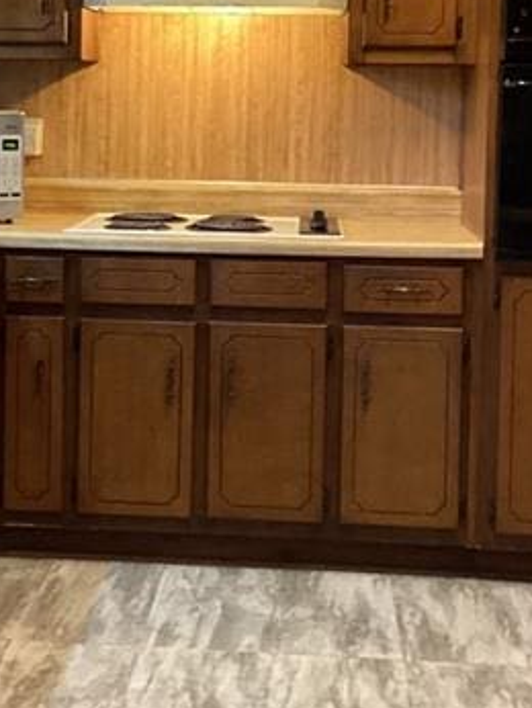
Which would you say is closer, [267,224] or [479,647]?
[479,647]

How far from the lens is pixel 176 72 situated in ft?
13.8

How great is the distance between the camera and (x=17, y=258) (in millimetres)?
3657

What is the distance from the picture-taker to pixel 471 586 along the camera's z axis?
376 centimetres

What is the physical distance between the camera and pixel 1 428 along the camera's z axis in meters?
3.76

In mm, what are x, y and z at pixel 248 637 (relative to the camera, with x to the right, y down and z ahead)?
(-47, 687, 3342)

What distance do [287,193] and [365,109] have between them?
1.20ft

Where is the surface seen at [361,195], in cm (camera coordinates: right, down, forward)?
(30, -50, 420)

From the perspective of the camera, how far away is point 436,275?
143 inches

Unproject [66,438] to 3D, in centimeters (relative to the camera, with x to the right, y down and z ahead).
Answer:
(-57, 24, 376)

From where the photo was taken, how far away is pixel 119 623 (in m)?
3.39

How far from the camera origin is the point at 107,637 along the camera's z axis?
3299mm

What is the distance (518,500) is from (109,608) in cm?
115

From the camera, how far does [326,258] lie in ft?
11.9

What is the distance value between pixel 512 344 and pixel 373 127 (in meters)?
0.94

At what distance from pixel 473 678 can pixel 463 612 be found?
1.33 feet

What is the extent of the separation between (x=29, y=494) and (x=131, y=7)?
1.45m

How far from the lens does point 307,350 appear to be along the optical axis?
145 inches

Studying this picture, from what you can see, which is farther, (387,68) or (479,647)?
(387,68)

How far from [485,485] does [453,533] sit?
16 cm

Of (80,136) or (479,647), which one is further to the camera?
(80,136)
